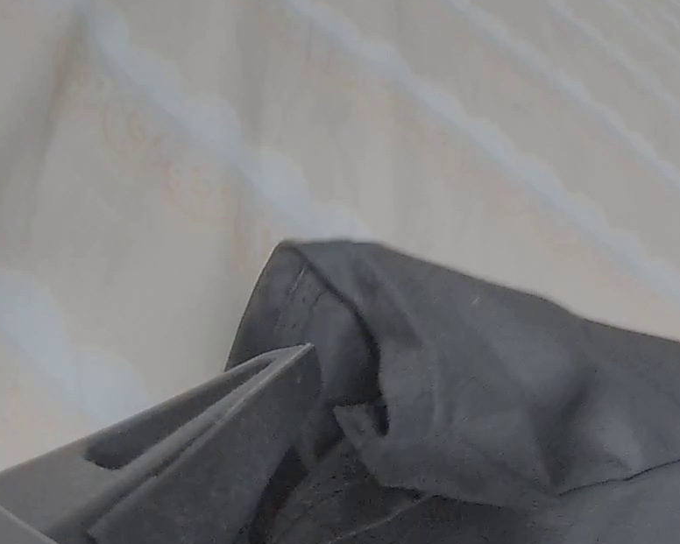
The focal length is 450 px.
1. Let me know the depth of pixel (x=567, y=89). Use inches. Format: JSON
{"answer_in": 8.2}
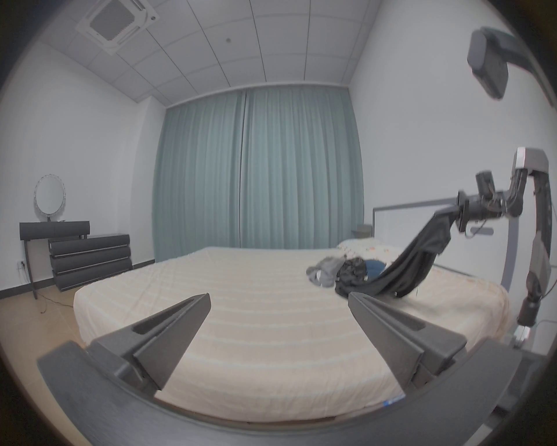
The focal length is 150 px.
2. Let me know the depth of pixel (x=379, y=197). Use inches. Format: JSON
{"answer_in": 58.8}
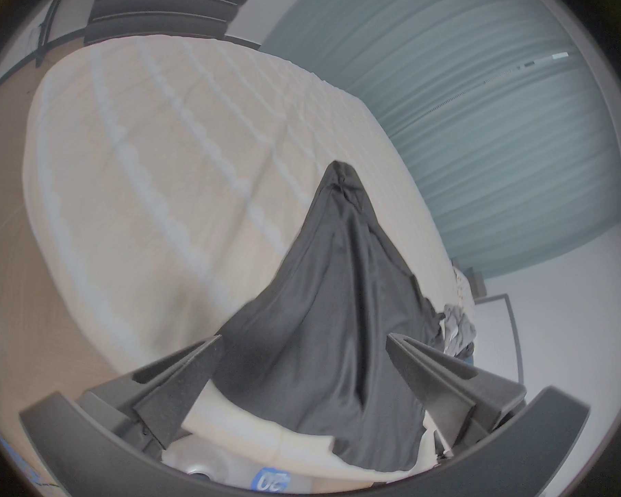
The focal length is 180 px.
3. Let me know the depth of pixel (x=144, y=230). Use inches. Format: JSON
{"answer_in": 3.8}
